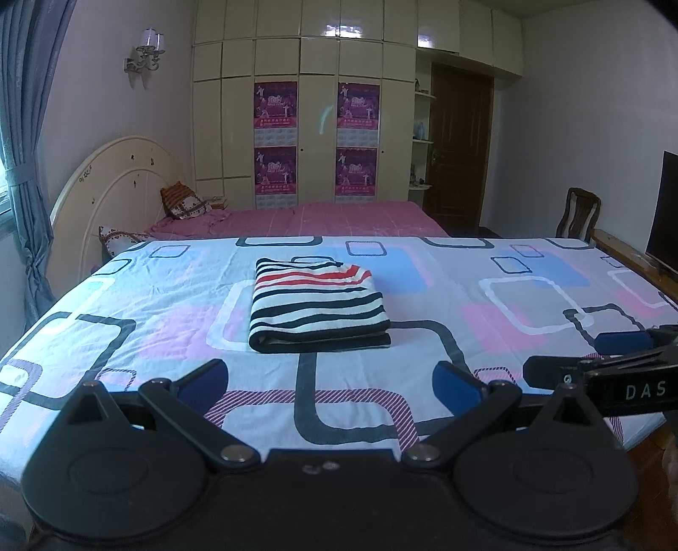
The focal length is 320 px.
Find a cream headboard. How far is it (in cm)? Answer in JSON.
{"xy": [110, 190], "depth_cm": 125.0}
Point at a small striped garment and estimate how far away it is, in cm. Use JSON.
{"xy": [318, 307], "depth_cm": 50.1}
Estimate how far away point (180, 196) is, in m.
2.00
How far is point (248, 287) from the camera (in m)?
0.64
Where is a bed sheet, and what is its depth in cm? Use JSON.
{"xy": [508, 304], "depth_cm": 60.4}
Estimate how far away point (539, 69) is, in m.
2.10
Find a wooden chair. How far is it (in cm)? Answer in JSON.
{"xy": [578, 211], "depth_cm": 201.7}
